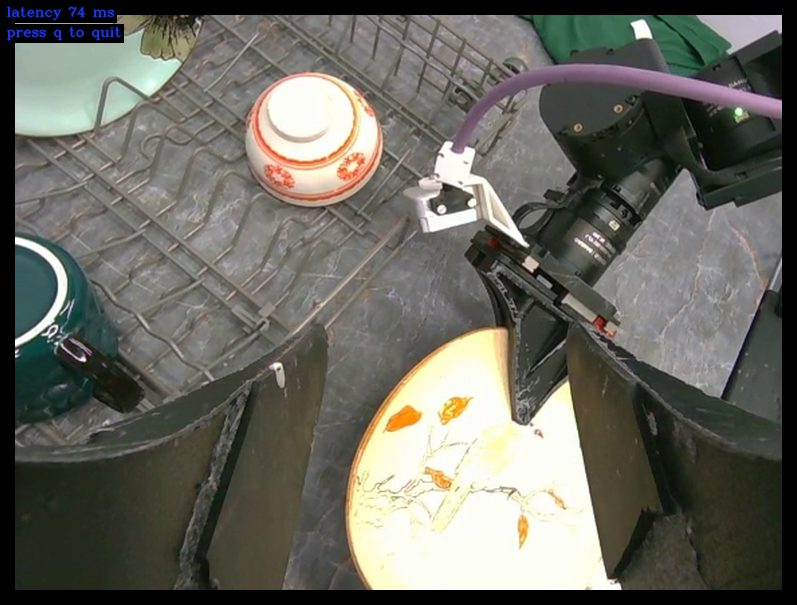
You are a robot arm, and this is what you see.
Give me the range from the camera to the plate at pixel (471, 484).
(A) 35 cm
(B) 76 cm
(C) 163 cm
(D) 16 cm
A
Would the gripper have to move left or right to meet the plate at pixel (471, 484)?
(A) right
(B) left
A
